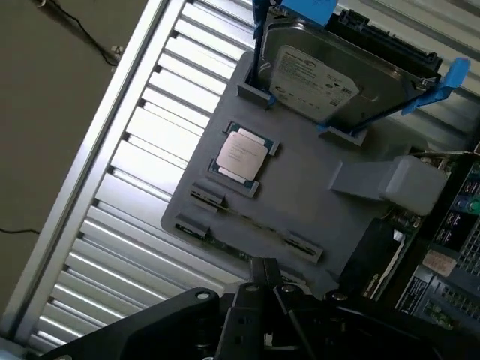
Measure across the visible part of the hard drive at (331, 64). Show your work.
Actual size ≈ 9.9 cm
Endpoints: (264, 29), (404, 103)
Size in the image = √((404 - 264)² + (103 - 29)²) = 158 px
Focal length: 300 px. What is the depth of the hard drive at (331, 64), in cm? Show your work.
Distance from the camera = focal length · actual size / size in the image = 300 · 9.9 / 158 = 18.8 cm
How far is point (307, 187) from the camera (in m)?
0.31
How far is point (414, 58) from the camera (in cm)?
15.6
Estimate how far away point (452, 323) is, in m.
0.25
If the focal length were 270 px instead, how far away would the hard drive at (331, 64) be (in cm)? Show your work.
Distance from the camera = focal length · actual size / size in the image = 270 · 9.9 / 158 = 16.9 cm
